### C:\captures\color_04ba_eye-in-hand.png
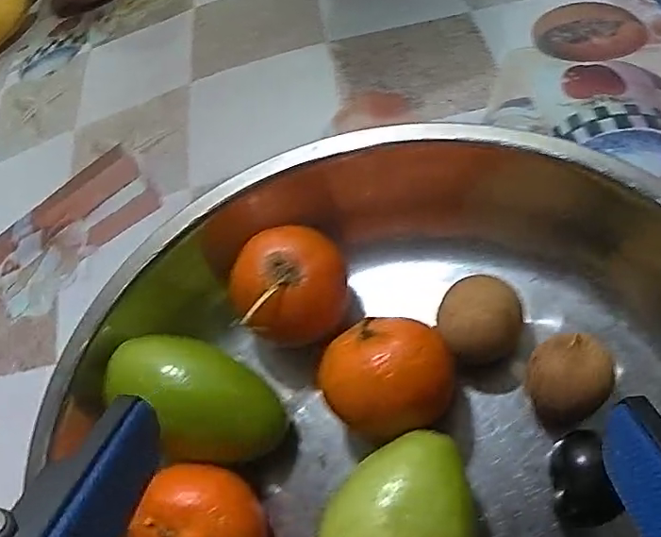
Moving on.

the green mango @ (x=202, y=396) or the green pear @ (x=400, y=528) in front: the green pear
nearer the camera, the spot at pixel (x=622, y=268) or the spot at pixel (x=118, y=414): the spot at pixel (x=118, y=414)
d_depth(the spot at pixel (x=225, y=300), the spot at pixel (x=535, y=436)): 1.4 inches
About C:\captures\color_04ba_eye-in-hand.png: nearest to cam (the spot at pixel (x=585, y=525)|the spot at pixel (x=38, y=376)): the spot at pixel (x=585, y=525)
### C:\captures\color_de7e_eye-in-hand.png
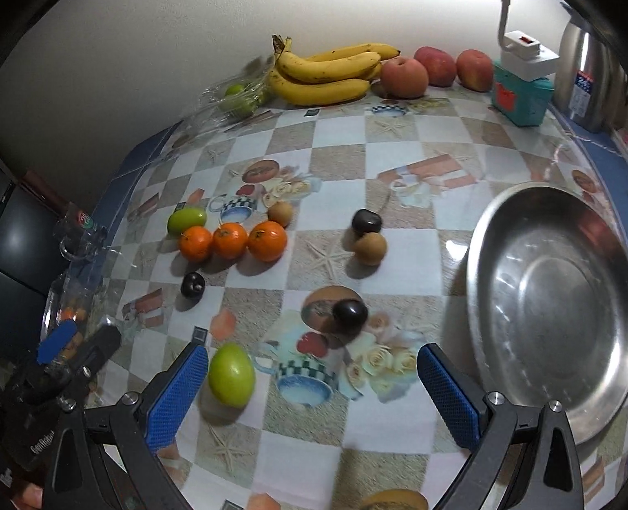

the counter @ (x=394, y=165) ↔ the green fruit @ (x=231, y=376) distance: 10.0 inches
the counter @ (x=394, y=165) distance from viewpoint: 9.8 inches
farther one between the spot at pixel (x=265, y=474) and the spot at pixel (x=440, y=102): the spot at pixel (x=440, y=102)
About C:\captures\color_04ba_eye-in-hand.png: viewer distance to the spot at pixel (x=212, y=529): 5.5 inches
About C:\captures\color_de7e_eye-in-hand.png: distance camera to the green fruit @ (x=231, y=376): 6.3 inches
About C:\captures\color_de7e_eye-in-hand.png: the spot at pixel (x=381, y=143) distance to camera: 10.6 inches
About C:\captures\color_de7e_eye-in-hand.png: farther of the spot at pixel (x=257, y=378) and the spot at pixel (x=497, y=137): the spot at pixel (x=497, y=137)
